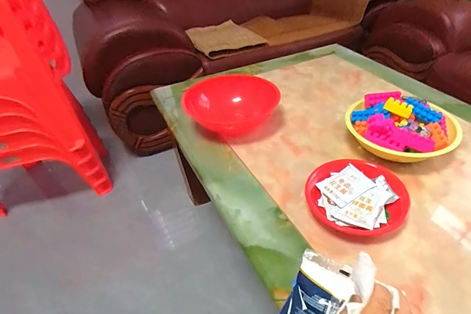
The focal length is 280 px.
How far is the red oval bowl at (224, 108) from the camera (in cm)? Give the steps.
Edge pixels: (181, 101), (280, 101)
Real span ≈ 27.0 cm
Span in the image = 280 - 181 = 99 px
Distance = focal length × real span / span in the image = 280 × 27.0 / 99 = 76.4 cm
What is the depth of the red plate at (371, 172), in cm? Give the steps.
Edge pixels: (305, 198), (410, 198)
Real span ≈ 20.6 cm
Span in the image = 410 - 305 = 105 px
Distance = focal length × real span / span in the image = 280 × 20.6 / 105 = 54.9 cm
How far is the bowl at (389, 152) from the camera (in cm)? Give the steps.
Edge pixels: (345, 125), (463, 131)
Real span ≈ 27.8 cm
Span in the image = √((463 - 345)² + (131 - 125)²) = 118 px
Distance = focal length × real span / span in the image = 280 × 27.8 / 118 = 66.0 cm
